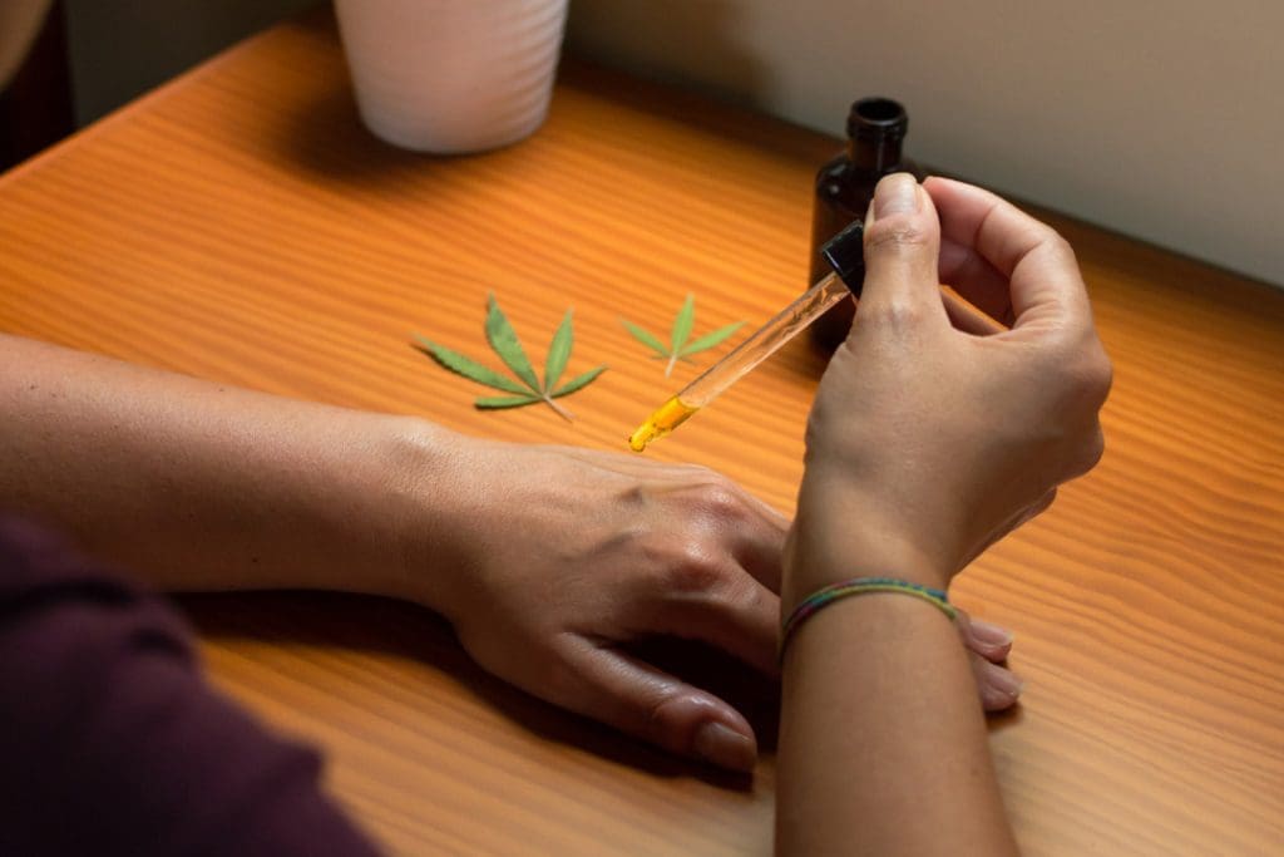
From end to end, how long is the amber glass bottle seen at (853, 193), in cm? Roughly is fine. 9 centimetres
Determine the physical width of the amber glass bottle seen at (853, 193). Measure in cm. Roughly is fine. 4 centimetres
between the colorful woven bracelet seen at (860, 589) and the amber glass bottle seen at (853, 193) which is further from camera the amber glass bottle
